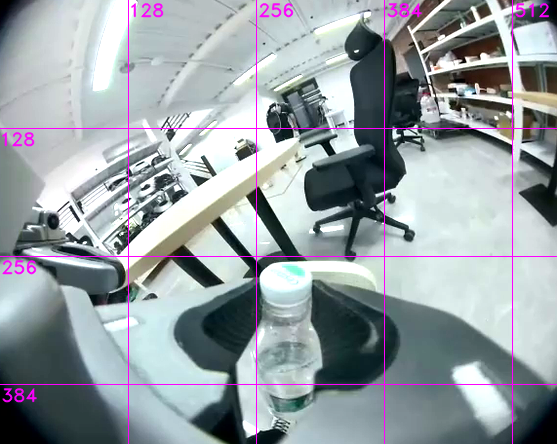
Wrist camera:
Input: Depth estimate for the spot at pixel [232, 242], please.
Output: Roughly 0.94 metres.
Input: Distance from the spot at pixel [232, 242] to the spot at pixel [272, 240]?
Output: It's about 0.47 metres.
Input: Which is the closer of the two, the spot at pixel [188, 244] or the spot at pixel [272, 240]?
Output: I'd say the spot at pixel [272, 240].
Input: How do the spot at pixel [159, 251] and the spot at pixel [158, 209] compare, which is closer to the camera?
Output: Should be the spot at pixel [159, 251].
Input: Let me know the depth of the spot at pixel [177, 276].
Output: Somewhere near 1.66 metres.
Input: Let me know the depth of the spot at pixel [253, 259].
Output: 1.05 metres, roughly.
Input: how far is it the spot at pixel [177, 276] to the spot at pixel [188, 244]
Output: 0.80 metres or so.
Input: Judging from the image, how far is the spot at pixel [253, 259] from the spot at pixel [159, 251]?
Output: It comes to 0.90 metres.
